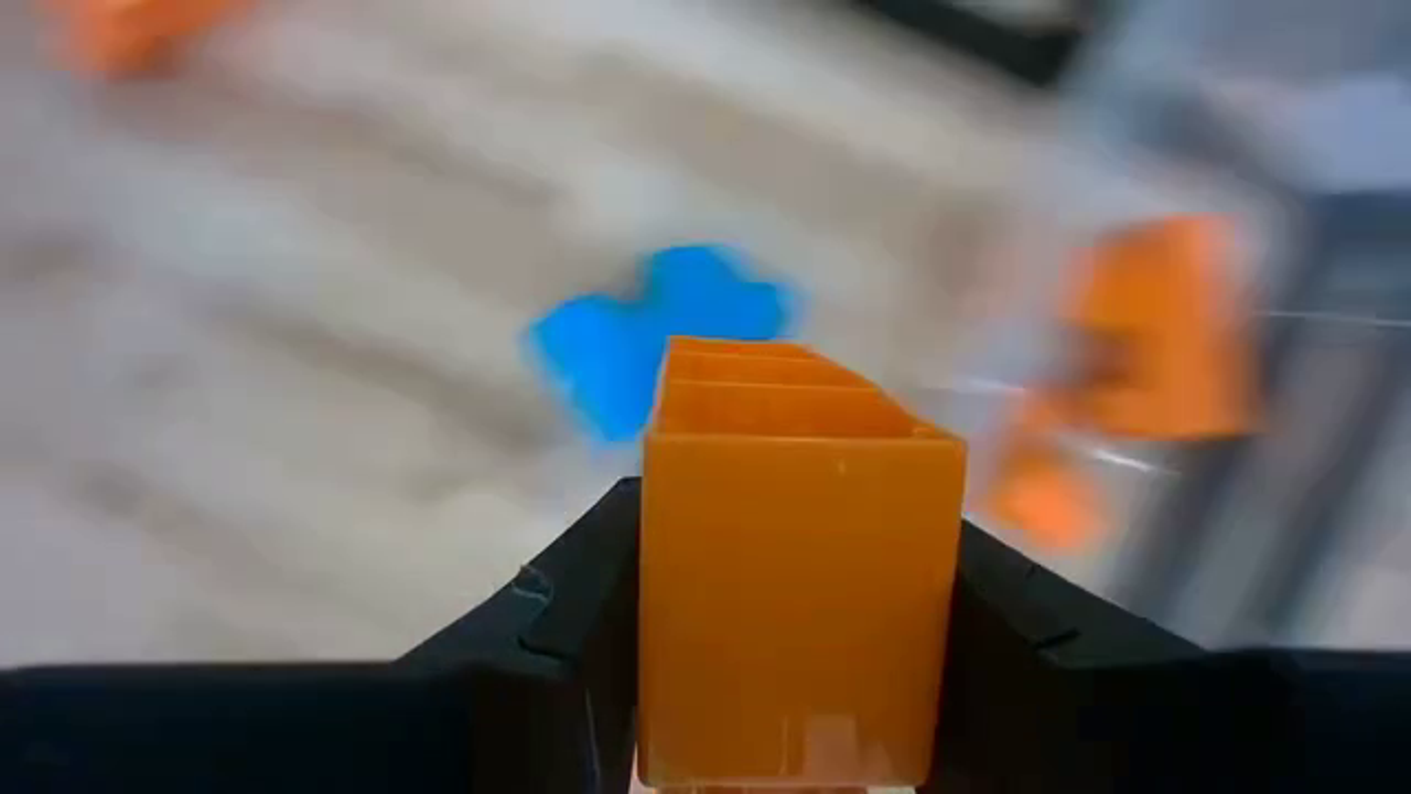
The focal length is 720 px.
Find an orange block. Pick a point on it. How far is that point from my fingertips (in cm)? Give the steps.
Where the fingertips would meet: pixel (772, 514), depth ≈ 10.9 cm
Orange block: pixel (801, 484), depth ≈ 7.3 cm
Forward = object depth − fingertip depth = 7.3 − 10.9 = -3.6 cm
Right of the fingertips ≈ 0.0 cm
Down from the fingertips ≈ -0.9 cm
Total distance = √(forward² + right² + down²) = √((-3.6)² + 0.0² + (-0.9)²) = 3.7 cm
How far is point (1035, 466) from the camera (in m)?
0.35
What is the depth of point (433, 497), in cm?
34.7
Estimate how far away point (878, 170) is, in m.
0.34
